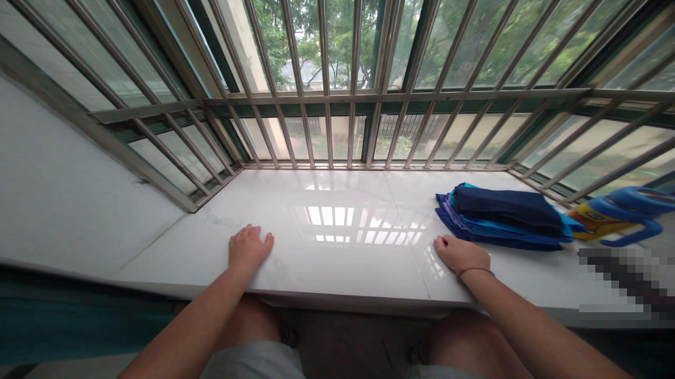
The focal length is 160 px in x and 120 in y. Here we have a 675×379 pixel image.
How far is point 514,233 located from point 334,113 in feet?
2.650

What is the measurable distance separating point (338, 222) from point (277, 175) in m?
0.777

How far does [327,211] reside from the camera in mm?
1320

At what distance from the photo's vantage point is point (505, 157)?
87.0 cm

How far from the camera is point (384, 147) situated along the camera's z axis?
443.7 cm

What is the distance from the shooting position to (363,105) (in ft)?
2.246

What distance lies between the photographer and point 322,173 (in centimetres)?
93.8

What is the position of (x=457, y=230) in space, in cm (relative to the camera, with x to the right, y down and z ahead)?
(39.3, 19.4, 51.6)

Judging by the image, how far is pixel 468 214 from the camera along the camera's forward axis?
48.1 cm

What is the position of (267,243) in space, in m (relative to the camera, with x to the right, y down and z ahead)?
(-0.199, 0.238, 0.500)

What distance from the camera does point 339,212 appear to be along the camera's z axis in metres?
1.303

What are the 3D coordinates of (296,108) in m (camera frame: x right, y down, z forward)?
(-0.167, -0.468, 0.758)

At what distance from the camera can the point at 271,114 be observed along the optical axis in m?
0.726

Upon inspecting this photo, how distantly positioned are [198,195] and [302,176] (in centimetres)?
49.4

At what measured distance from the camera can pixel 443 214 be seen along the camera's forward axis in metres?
0.584
